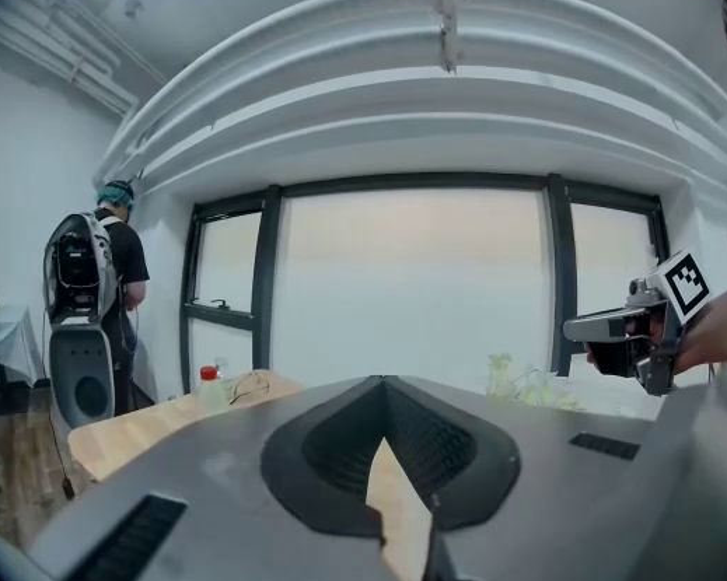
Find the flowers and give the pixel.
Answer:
[530, 394]

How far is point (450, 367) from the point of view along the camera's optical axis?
97.1 cm

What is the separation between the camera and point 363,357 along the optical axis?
109.3 centimetres

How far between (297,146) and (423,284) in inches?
36.58

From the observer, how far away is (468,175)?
0.926 m

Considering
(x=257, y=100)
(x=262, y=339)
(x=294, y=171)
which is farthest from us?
(x=262, y=339)

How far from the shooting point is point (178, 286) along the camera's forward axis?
55.12 inches

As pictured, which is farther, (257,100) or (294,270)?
(294,270)

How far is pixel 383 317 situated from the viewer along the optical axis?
3.515 feet

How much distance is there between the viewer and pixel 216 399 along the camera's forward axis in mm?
368

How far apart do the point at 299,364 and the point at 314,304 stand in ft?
1.223

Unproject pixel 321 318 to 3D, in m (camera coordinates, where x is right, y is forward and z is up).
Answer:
(-0.232, 1.166, -0.156)

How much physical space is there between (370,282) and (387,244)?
217 mm

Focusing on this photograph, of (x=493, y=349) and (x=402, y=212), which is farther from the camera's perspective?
(x=402, y=212)

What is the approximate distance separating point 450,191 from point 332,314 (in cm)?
92.0

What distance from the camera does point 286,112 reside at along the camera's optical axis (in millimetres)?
829

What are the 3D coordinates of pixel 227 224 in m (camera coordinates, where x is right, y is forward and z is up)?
(-1.017, 1.396, 0.474)

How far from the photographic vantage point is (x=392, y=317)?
105.8 centimetres
